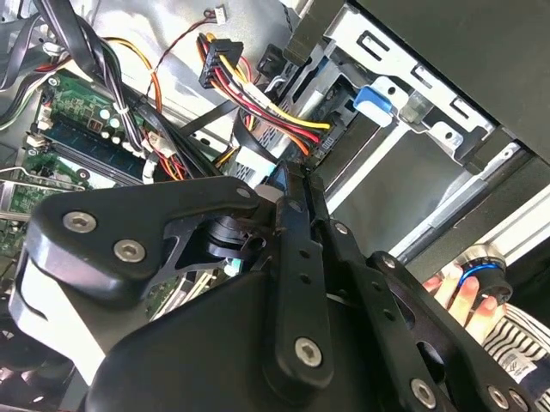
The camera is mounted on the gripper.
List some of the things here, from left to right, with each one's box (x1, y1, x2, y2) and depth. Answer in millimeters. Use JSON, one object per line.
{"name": "green circuit board", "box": [9, 149, 92, 214], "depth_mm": 326}
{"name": "green circuit board", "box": [48, 71, 124, 133], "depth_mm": 274}
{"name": "multicolored wire bundle", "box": [106, 38, 185, 180], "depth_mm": 263}
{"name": "multicolored wire bundle", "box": [197, 33, 331, 155], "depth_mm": 153}
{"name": "black cable connector", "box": [199, 39, 243, 89], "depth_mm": 150}
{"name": "black cable connector", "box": [256, 44, 288, 81], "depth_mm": 245}

